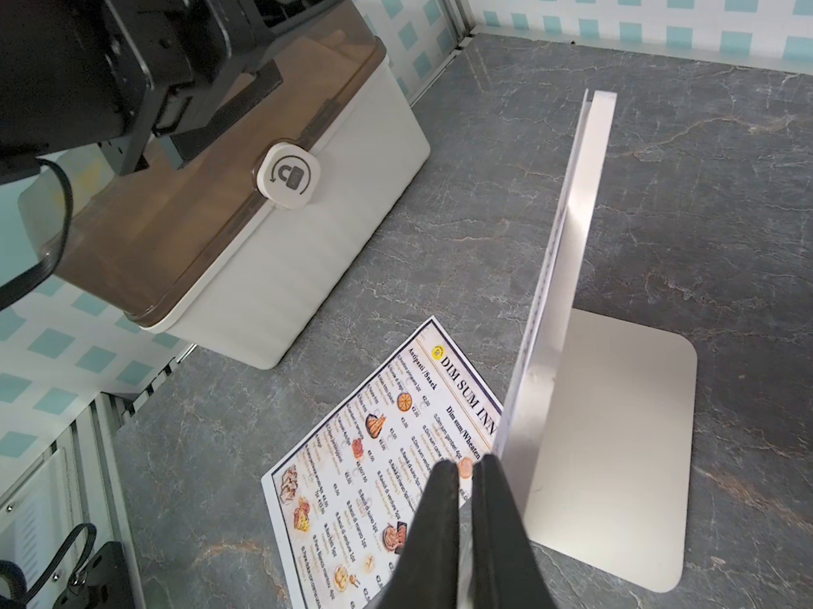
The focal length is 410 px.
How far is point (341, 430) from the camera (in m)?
0.370
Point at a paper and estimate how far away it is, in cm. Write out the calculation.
Pixel: (342, 490)
Opposite edges: (284, 570), (482, 381)
Size in the image = sqrt((482 - 284)**2 + (570 - 381)**2) = 274 px
Actual size ~ 21.0 cm
Depth = focal length * actual size / size in the image = 410 * 21.0 / 274 = 31.4 cm
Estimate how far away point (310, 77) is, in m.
0.368
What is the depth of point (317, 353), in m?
0.429
